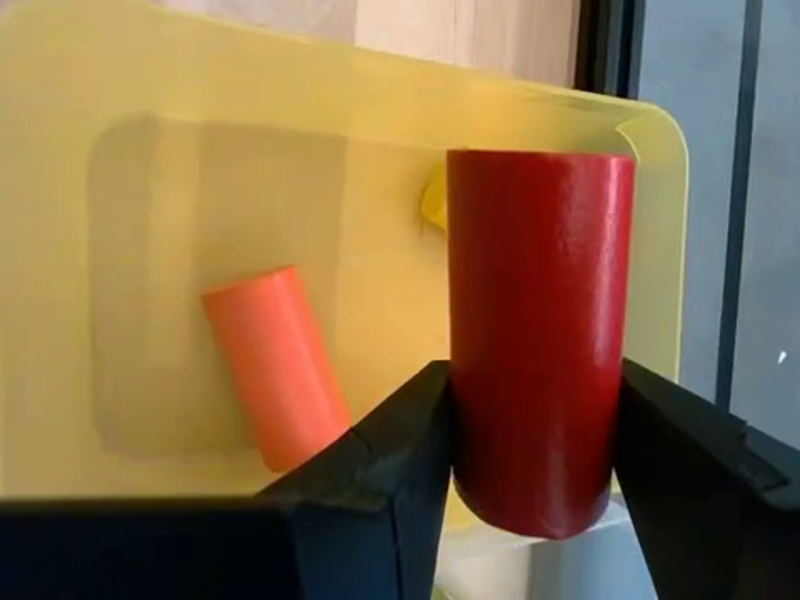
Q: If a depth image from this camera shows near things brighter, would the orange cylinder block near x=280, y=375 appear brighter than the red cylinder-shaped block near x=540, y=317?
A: no
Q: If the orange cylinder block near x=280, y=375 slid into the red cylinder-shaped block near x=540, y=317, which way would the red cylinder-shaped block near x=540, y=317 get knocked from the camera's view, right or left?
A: right
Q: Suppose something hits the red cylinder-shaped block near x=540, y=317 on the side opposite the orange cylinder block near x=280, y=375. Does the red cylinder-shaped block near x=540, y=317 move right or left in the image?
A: left
